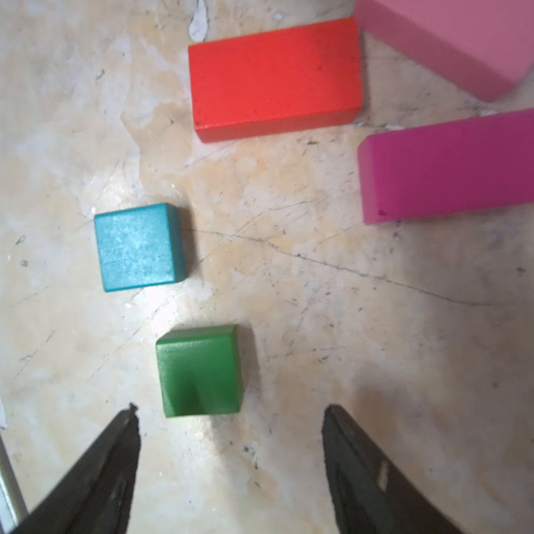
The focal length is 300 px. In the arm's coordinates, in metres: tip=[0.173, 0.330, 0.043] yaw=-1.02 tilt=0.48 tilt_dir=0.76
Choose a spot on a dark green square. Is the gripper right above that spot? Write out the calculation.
Dark green square: pixel (198, 370)
Going straight down, the gripper lands at: (232, 406)
Offset right in the image ≈ -0.013 m
Offset up in the image ≈ 0.013 m
Image right, in the arm's axes = (cos(yaw), sin(yaw)) = (cos(-1.02), sin(-1.02)) = (0.523, -0.852)
Image up, in the arm's axes = (-sin(yaw), cos(yaw)) = (0.852, 0.523)
Move = offset right × image right + offset up × image up = -0.013 × (0.523, -0.852) + 0.013 × (0.852, 0.523) = (0.004, 0.018) m
New position = tip + move = (0.173, 0.330) + (0.004, 0.018) = (0.177, 0.348) m
Length of the move = √(0.004² + 0.018²) = 0.018 m
Lined up (within 0.02 m)? 0.018 < 0.02, so yes
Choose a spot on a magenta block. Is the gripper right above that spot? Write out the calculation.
Magenta block: pixel (463, 165)
Going straight down, the gripper lands at: (232, 406)
Offset right in the image ≈ 0.079 m
Offset up in the image ≈ 0.083 m
Image right, in the arm's axes = (cos(yaw), sin(yaw)) = (cos(-1.02), sin(-1.02)) = (0.523, -0.852)
Image up, in the arm's axes = (-sin(yaw), cos(yaw)) = (0.852, 0.523)
Move = offset right × image right + offset up × image up = 0.079 × (0.523, -0.852) + 0.083 × (0.852, 0.523) = (0.112, -0.024) m
New position = tip + move = (0.173, 0.330) + (0.112, -0.024) = (0.285, 0.306) m
Length of the move = √(0.112² + (-0.024)²) = 0.115 m
Lined up (within 0.02 m)? 0.115 ≥ 0.02, so no
